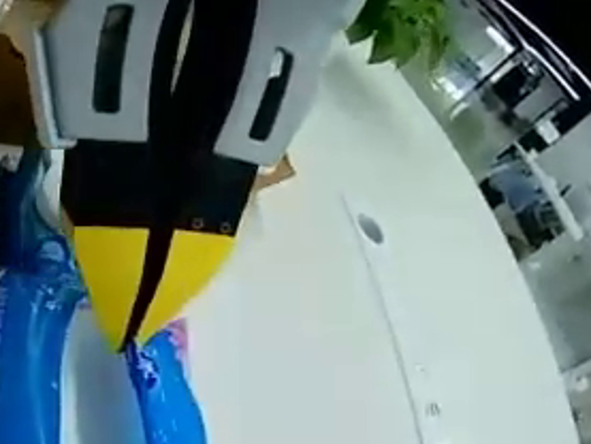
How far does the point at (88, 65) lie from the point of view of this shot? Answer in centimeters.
9 cm
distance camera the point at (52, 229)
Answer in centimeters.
19 cm
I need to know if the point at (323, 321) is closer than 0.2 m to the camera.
No
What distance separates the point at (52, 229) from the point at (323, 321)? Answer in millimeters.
240 mm
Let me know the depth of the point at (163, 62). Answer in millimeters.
107 mm
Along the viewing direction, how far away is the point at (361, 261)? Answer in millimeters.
466 mm
